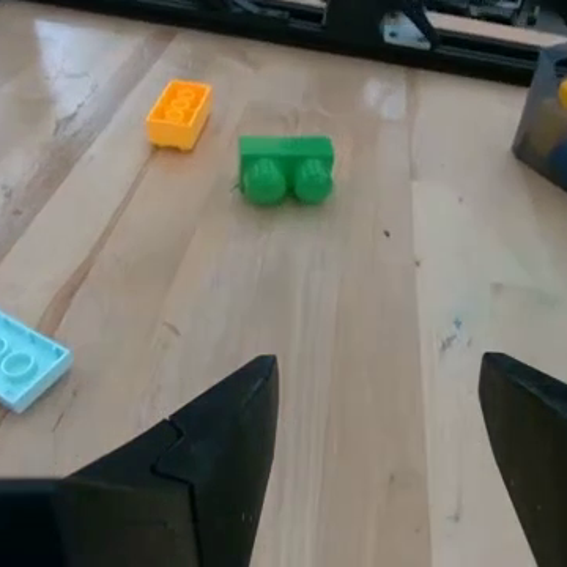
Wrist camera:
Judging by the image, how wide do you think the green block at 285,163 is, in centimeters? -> 3.7cm
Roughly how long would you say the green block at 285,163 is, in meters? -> 0.060m
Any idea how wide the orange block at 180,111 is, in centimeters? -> 4.0cm
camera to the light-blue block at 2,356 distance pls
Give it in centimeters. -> 22.7cm
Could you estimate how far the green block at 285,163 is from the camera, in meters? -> 0.333m
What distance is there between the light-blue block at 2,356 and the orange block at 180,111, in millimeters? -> 218mm
